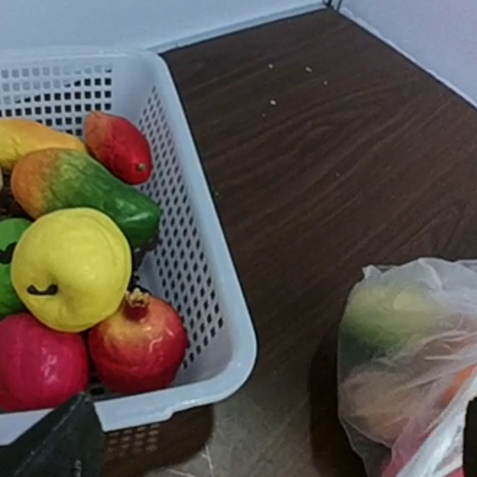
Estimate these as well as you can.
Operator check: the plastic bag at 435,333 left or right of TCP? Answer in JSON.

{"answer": "right"}

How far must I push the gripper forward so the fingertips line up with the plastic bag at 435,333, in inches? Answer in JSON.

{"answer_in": 5.8}

